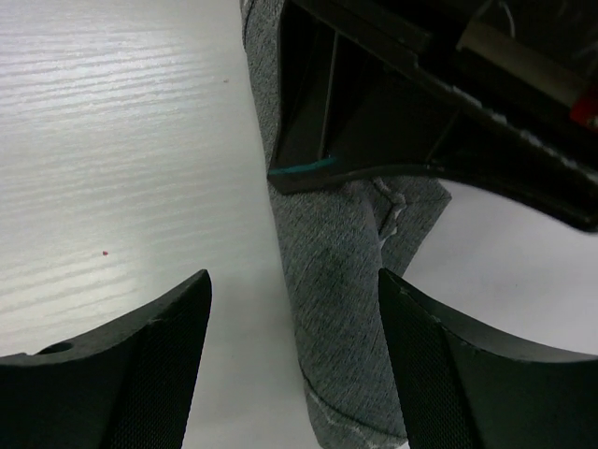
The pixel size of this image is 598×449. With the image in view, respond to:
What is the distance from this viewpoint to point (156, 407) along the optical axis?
0.09 metres

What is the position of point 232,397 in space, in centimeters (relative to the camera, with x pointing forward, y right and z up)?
(18.6, -3.3, -8.8)

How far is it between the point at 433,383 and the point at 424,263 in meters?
0.13

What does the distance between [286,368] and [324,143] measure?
0.402 feet

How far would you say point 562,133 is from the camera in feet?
0.24

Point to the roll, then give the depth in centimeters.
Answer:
(332,281), 15.9 centimeters

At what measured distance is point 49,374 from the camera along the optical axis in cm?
5.5

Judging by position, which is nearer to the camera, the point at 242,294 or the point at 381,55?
the point at 381,55

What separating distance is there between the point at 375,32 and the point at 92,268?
0.489ft

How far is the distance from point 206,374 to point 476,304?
16.2 centimetres

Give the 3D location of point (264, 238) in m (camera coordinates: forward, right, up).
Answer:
(0.183, -0.016, -0.006)

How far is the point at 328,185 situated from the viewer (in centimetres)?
14.0

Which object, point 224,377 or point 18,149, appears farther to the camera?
point 224,377

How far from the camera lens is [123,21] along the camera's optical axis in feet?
0.51

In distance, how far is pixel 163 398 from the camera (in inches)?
3.77

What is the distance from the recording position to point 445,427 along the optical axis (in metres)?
0.08

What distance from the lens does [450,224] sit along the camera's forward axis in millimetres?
211

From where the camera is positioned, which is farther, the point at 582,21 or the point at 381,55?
the point at 381,55
